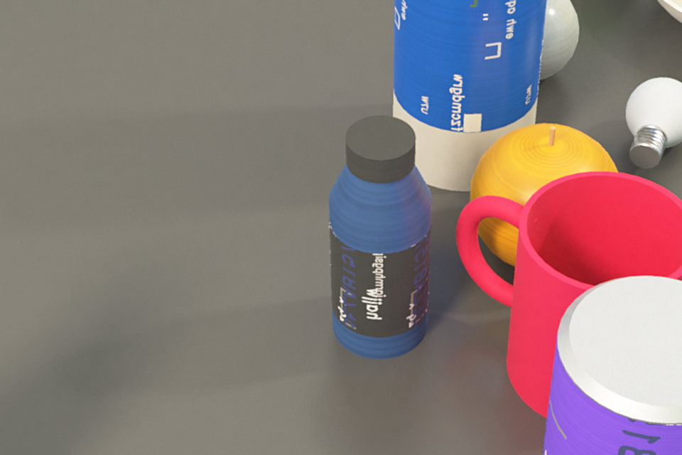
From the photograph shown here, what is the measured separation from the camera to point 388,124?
63.1cm

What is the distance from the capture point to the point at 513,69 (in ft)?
2.379

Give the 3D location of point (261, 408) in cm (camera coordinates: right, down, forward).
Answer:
(-3.6, 8.2, 66.7)

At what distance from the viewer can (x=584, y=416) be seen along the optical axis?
21.29 inches

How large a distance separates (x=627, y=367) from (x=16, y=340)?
12.09 inches

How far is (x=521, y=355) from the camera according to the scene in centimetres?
65.3

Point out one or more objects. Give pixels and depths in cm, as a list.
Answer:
- bottle [380,242]: 63.6 cm

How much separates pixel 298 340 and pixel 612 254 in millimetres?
153

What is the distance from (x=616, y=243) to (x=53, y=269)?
0.278 meters

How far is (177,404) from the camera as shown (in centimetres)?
67.0

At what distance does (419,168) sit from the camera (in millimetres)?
774

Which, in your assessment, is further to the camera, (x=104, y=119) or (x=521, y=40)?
(x=104, y=119)

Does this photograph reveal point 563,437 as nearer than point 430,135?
Yes

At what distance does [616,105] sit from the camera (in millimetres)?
823

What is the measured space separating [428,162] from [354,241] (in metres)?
0.139

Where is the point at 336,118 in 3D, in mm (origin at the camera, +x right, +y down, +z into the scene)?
(-3, -61, 819)

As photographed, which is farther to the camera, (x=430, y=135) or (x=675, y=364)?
(x=430, y=135)

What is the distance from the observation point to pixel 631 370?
535 millimetres
